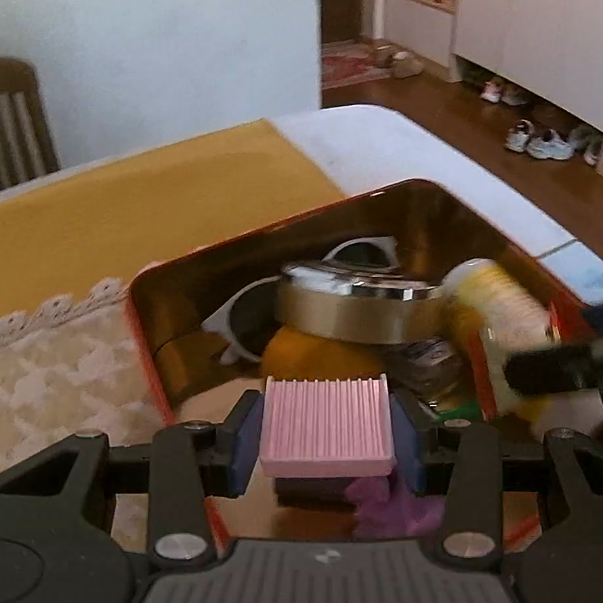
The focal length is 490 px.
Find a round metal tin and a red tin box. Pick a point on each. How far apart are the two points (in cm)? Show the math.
Round metal tin: pixel (357, 306), depth ≈ 19.1 cm
Red tin box: pixel (140, 332), depth ≈ 19.3 cm
Offset across the image ≈ 8.9 cm
Depth offset = 19.3 - 19.1 = 0.2 cm
Total distance = √(offset across the image² + depth offset²) = √(8.9² + 0.2²) = 8.9 cm
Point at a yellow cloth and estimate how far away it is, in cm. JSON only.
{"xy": [67, 221], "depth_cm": 35.0}
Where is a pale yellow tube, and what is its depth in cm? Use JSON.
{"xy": [495, 299], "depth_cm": 22.2}
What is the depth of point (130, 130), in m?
1.055
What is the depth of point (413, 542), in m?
0.061
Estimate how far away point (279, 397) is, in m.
0.146
